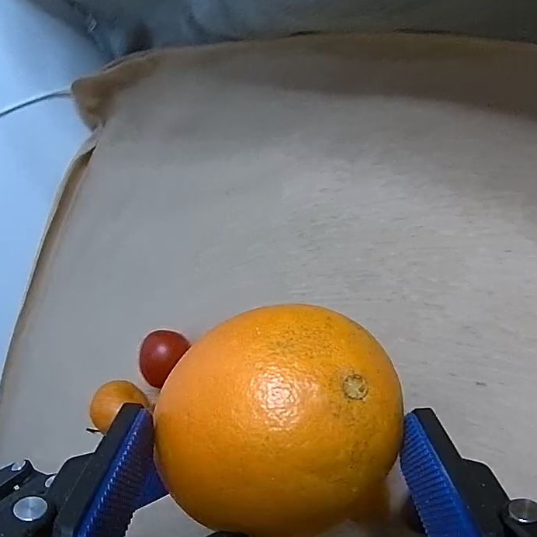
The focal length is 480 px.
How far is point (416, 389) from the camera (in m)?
0.18
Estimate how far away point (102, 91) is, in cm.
36.6
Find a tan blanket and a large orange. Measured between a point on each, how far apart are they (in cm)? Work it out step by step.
Tan blanket: at (490, 203), depth ≈ 17.7 cm
Large orange: at (278, 417), depth ≈ 9.7 cm
Difference in the image plane ≈ 10.7 cm
Depth difference = 17.7 − 9.7 = 8.0 cm
Straight-line distance = √(difference in the image plane² + depth difference²) = √(10.7² + 8.0²) = 13.4 cm
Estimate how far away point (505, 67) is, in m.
0.17
